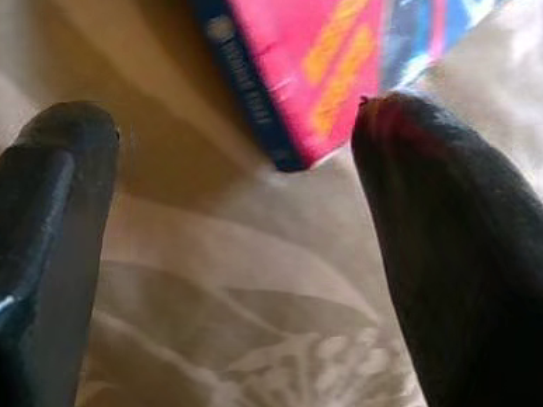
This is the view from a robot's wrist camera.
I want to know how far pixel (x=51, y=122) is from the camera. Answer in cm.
about 9.3 centimeters

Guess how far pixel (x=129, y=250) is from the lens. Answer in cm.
about 14.0 centimeters

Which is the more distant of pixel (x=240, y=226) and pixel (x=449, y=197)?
pixel (x=240, y=226)

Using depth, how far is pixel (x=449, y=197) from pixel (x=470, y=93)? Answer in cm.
about 10.0 centimeters

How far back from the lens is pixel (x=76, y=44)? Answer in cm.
about 10.9 centimeters

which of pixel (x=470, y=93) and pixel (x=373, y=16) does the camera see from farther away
pixel (x=470, y=93)

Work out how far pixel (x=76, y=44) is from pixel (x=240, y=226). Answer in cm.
about 6.0 centimeters

